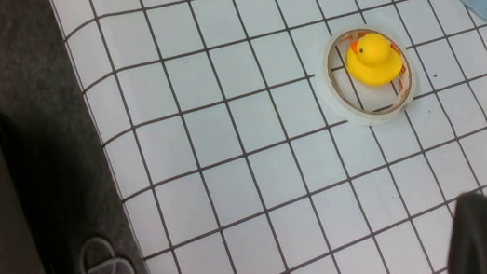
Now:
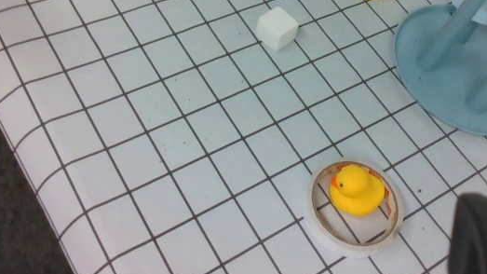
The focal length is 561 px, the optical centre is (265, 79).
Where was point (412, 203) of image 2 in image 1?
[424, 86]
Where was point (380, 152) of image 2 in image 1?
[405, 29]
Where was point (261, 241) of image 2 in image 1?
[267, 88]
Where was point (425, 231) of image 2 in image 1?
[430, 115]
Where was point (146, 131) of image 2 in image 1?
out of view
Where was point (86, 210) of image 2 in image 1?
[97, 16]
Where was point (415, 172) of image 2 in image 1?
[435, 56]
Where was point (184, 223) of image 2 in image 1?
[195, 53]
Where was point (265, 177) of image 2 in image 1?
[284, 27]
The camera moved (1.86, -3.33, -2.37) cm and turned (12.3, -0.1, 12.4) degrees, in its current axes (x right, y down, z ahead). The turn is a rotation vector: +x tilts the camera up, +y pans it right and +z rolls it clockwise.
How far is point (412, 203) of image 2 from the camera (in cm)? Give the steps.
Match in image 1: (424, 86)
Lens distortion: small
Without the rotation = (424, 86) rotated by (-12.3, 0.1, -12.4) degrees = (439, 172)
Shift in y = 172 - 203 = -31 px
Pixels from centre = 172 - 79 = 93 px
Depth = (focal length * move down - pixels from centre * move ahead) / shift = (561 * (-3.33) - 93 * (-2.37)) / (-31) = (-1868.13 - (-220.41)) / (-31) = -1647.72 / (-31) = 53.2 cm
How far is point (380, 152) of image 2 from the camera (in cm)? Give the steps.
Match in image 1: (405, 29)
Lens distortion: small
Without the rotation = (405, 29) rotated by (-12.3, 0.1, -12.4) degrees = (405, 120)
Shift in y = 120 - 152 = -32 px
Pixels from centre = 120 - 79 = 41 px
Depth = (focal length * move down - pixels from centre * move ahead) / shift = (561 * (-3.33) - 41 * (-2.37)) / (-32) = (-1868.13 - (-97.17)) / (-32) = -1770.96 / (-32) = 55.3 cm
